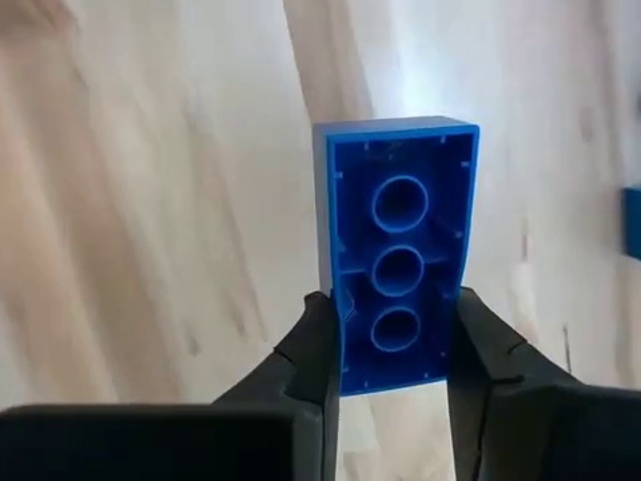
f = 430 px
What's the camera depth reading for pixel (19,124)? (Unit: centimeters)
~19.8 cm.

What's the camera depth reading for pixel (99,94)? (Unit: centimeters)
~19.3 cm.

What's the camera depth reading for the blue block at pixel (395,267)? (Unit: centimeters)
~9.7 cm.

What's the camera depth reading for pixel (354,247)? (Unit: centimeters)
~9.3 cm.

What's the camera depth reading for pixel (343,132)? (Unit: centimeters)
~8.3 cm.

